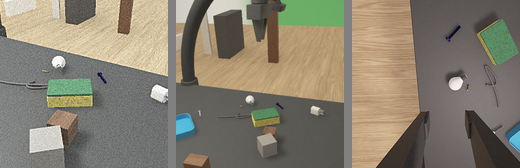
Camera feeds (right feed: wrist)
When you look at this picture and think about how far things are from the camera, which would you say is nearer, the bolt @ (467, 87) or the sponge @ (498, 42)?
sponge
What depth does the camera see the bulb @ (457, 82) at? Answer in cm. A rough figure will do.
38
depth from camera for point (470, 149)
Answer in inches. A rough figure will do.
19
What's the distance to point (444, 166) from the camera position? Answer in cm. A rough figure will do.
51
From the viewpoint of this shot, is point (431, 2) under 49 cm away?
yes
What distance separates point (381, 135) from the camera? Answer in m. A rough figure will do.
1.20
